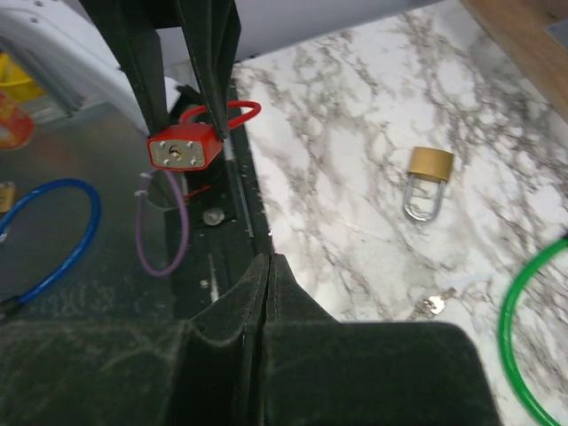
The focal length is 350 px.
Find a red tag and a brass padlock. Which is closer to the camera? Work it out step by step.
Red tag: at (16, 122), depth ≈ 63.7 cm
Brass padlock: at (430, 163), depth ≈ 48.2 cm
Depths: 48.2 < 63.7
Answer: brass padlock
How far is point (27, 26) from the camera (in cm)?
34.6
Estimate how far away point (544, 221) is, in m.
0.436
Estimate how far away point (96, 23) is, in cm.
17.1
